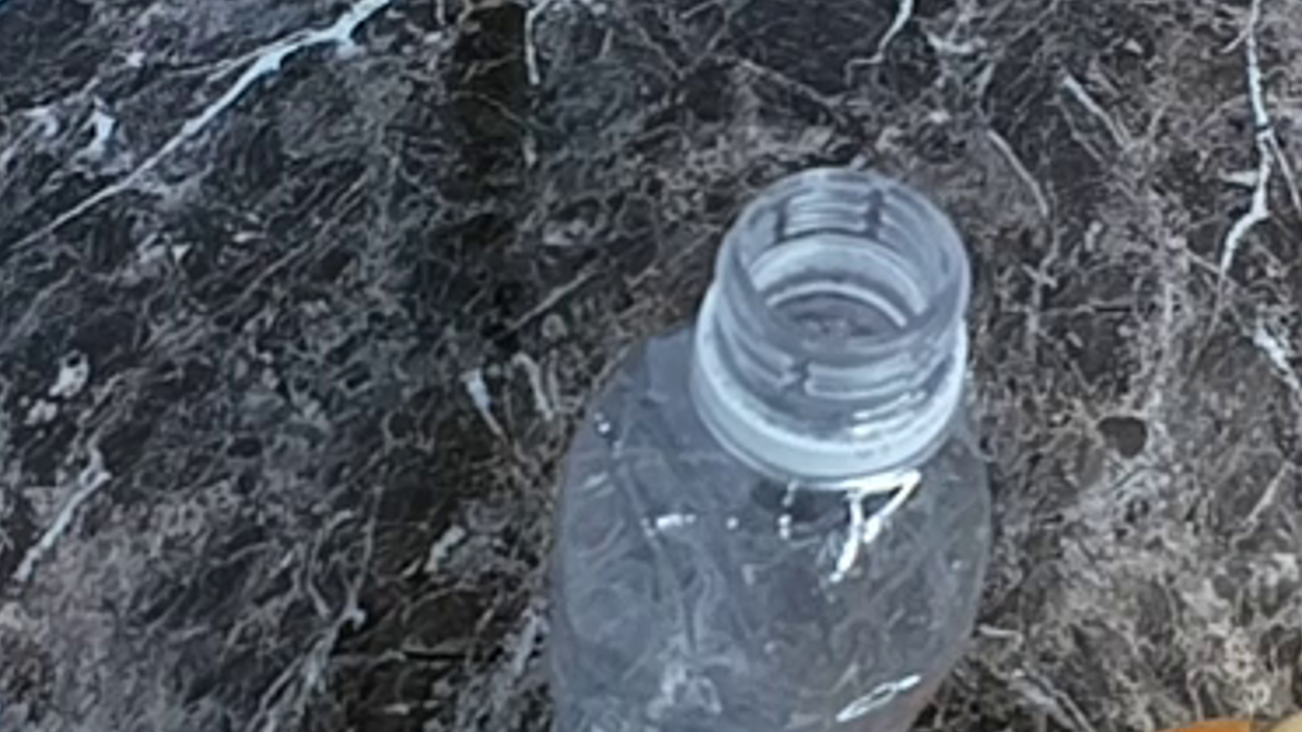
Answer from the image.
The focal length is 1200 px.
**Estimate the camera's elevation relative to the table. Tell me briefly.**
The lens's height over the table is 30.4 centimeters.

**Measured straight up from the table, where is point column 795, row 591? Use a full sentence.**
Relative to the table, the height of point column 795, row 591 is 17.3 centimeters.

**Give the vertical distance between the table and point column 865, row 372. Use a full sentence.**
Relative to the table, the height of point column 865, row 372 is 20.1 centimeters.

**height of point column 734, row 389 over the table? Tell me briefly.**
Point column 734, row 389 is 19.4 centimeters above the table.

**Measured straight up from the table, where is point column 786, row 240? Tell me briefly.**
Point column 786, row 240 is 20.4 centimeters above the table.

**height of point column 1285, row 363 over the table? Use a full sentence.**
Relative to the table, the height of point column 1285, row 363 is 0.0 centimeters.

